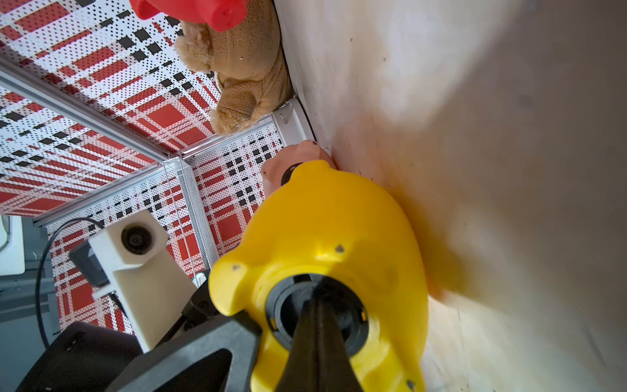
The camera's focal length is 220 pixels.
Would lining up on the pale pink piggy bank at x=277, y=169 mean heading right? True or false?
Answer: false
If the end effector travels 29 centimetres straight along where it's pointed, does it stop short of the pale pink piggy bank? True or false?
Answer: false
